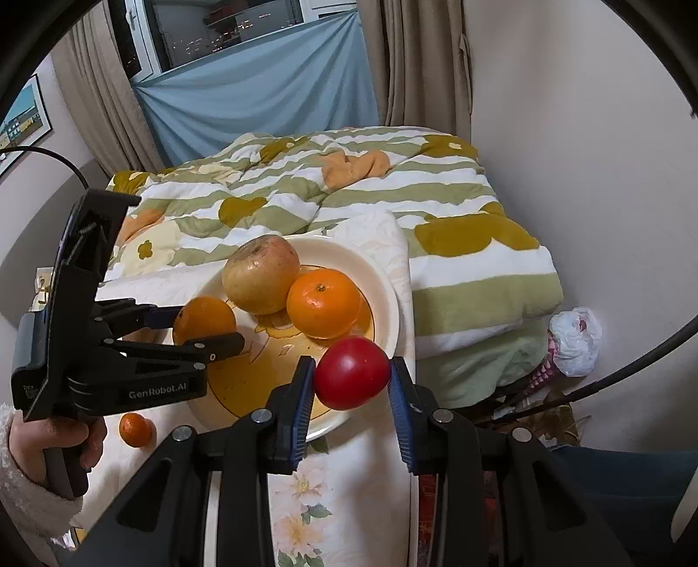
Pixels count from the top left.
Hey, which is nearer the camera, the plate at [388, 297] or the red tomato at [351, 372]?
red tomato
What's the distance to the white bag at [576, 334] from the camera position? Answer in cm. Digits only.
42.7
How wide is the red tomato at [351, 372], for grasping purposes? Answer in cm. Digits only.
3.5
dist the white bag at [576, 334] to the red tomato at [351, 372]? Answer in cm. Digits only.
59.2
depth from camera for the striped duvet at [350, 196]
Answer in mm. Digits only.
691
